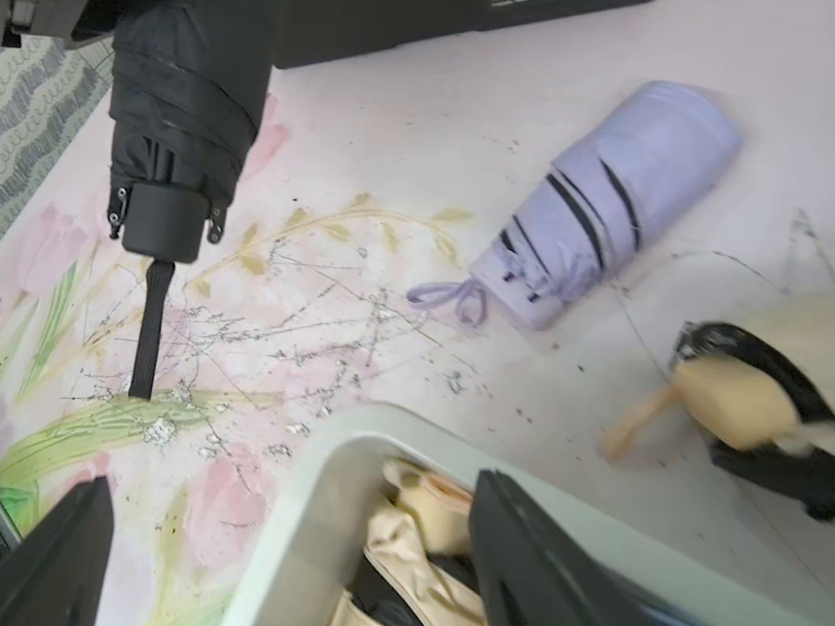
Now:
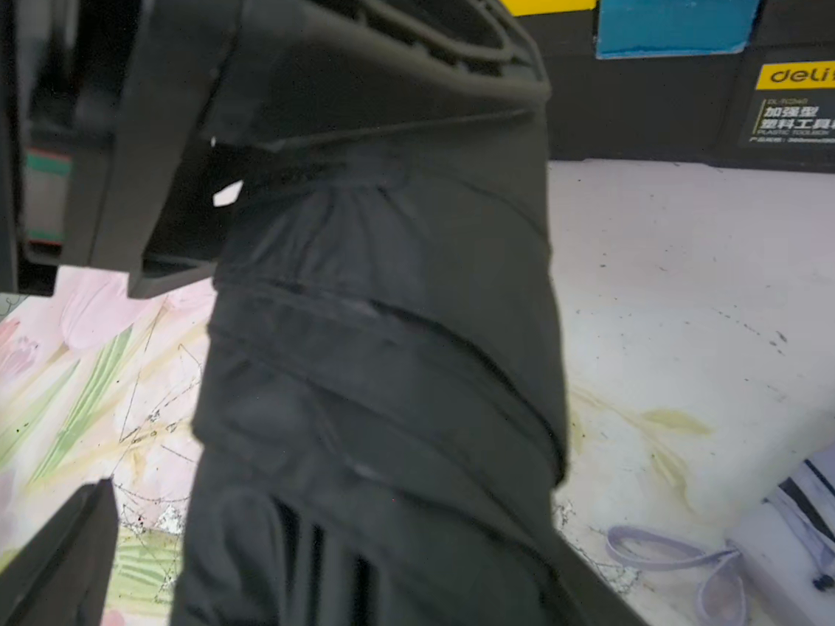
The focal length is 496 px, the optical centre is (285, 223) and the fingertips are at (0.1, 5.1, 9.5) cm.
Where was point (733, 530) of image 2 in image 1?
[473, 267]
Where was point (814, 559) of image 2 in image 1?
[505, 266]
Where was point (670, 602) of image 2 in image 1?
[444, 322]
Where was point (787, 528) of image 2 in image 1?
[495, 254]
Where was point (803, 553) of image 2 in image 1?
[501, 265]
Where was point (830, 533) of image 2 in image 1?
[513, 248]
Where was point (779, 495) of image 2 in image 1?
[496, 238]
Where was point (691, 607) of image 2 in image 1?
[454, 320]
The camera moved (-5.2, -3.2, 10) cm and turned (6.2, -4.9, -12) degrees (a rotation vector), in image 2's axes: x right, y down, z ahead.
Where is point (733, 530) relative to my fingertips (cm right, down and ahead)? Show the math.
In image 1: (473, 267)
Lens distortion: small
With the camera's turn undone = (473, 267) rotated by (-6.2, 4.9, 12) degrees = (507, 369)
Disparity in x = 507 - 733 = -226 px
Pixels from centre = 507 - 285 = 222 px
Depth = (focal length · move right - pixels from centre · move ahead) / disparity = (496 · (-5.2) - 222 · 10) / (-226) = (-2579.2 - 2220) / (-226) = -4799.2 / (-226) = 21.2 cm
Right of the camera ≈ 19.2 cm
Down from the camera ≈ 12.3 cm
From the fingertips = (right, down, depth) - fingertips = (19.2, 12.3, 21.2) - (0.1, 5.1, 9.5) = (19.1, 7.2, 11.7) cm
If I closed now, would that point be between the fingertips? no
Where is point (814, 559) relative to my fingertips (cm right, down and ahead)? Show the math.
In image 1: (505, 266)
Lens distortion: small
With the camera's turn undone = (505, 266) rotated by (-6.2, 4.9, 12) degrees = (542, 376)
Disparity in x = 542 - 814 = -272 px
Pixels from centre = 542 - 285 = 257 px
Depth = (focal length · move right - pixels from centre · move ahead) / disparity = (496 · (-5.2) - 257 · 10) / (-272) = (-2579.2 - 2570) / (-272) = -5149.2 / (-272) = 18.9 cm
Right of the camera ≈ 20.3 cm
Down from the camera ≈ 12.0 cm
From the fingertips = (right, down, depth) - fingertips = (20.3, 12.0, 18.9) - (0.1, 5.1, 9.5) = (20.2, 6.9, 9.4) cm
If I closed now, would that point be between the fingertips? no
